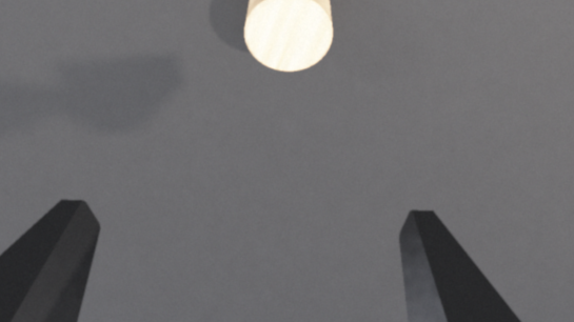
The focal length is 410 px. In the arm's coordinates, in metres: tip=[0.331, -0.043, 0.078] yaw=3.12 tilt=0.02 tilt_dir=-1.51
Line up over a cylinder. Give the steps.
Cylinder: at (289, 20)
Where the gripper would land: (265, 40)
Error right in the image ≈ 0.010 m
Error up in the image ≈ 0.009 m
Image right, in the arm's axes = (cos(yaw), sin(yaw)) = (cos(3.12), sin(3.12)) = (-1.000, 0.022)
Image up, in the arm's axes = (-sin(yaw), cos(yaw)) = (-0.022, -1.000)
Move = error right × image right + error up × image up = 0.010 × (-1.000, 0.022) + 0.009 × (-0.022, -1.000) = (-0.010, -0.009) m
Goal = tip + move = (0.331, -0.043) + (-0.010, -0.009) = (0.321, -0.052) m
Length of the move = √((-0.010)² + (-0.009)²) = 0.013 m
Lined up before the move (within 0.02 m)? 0.013 < 0.02, so yes
